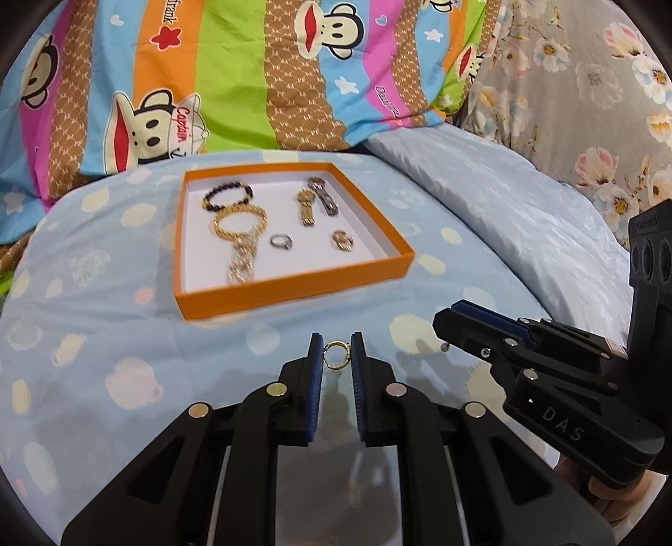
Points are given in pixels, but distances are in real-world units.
How far do you reckon pixel (523, 156) is from pixel (316, 475)? Answer in a sentence.
Answer:
The actual distance between pixel (523, 156) and pixel (316, 475) is close to 127.0cm.
Quick one: depth of pixel (434, 158)? Tell me briefly.
Answer:
From the lens, pixel (434, 158) is about 47.3cm away.
How far away does pixel (316, 475) sit from the point where this was shot? Tell me briefly.
Answer:
The photo places pixel (316, 475) at a depth of 12.1cm.
Would you say pixel (523, 156) or pixel (263, 402) is farther from the camera? Answer in a sentence.
Answer:
Measured from the camera, the farther of pixel (523, 156) and pixel (263, 402) is pixel (523, 156).
distance from camera to pixel (274, 341)? Tell me briefly.
Answer:
Pixel (274, 341) appears at a camera distance of 18.0cm.
